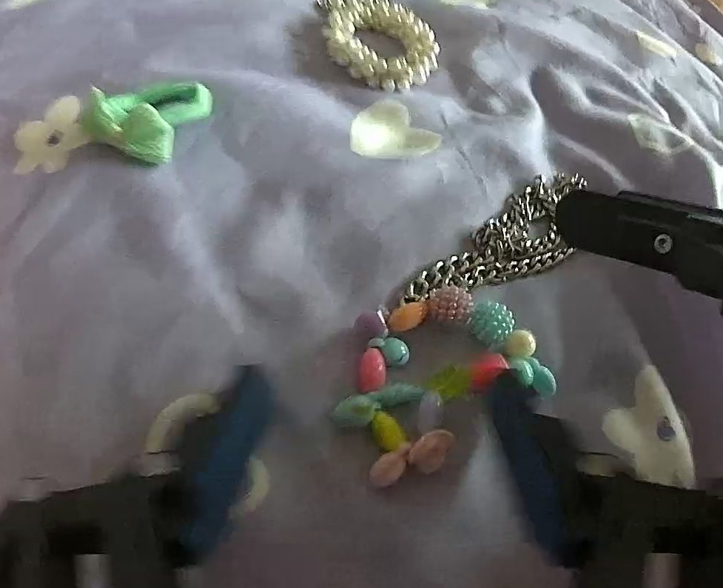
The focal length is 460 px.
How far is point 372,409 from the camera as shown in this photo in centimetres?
12.4

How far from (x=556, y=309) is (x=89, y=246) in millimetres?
164

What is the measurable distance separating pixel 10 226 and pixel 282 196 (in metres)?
0.112

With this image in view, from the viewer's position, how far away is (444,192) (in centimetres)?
16.6

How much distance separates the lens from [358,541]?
0.105m

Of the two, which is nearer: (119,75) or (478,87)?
(119,75)

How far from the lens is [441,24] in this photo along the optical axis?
215 mm

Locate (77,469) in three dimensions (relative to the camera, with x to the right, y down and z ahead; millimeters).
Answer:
(-83, 53, 108)

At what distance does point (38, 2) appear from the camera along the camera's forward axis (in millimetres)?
189

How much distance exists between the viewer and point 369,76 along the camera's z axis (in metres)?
0.187

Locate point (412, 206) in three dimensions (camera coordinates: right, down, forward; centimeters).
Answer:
(1.8, -3.1, 16.2)

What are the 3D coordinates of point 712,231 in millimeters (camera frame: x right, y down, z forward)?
(88, -14, 90)

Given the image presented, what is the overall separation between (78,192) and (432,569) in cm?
17.3

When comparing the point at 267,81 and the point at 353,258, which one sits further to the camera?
the point at 267,81

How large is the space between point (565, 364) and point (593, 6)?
298 mm

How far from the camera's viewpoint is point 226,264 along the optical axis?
144mm

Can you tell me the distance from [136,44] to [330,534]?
223 millimetres

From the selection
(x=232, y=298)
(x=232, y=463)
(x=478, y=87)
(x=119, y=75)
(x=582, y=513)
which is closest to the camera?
(x=582, y=513)

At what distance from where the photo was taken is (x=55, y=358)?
122 mm

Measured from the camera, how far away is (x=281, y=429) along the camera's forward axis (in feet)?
0.396

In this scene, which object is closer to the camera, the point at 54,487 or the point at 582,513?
the point at 582,513

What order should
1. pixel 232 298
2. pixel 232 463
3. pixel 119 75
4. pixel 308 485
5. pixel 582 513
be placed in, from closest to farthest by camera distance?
pixel 582 513, pixel 232 463, pixel 308 485, pixel 232 298, pixel 119 75

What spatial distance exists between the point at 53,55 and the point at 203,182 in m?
0.133
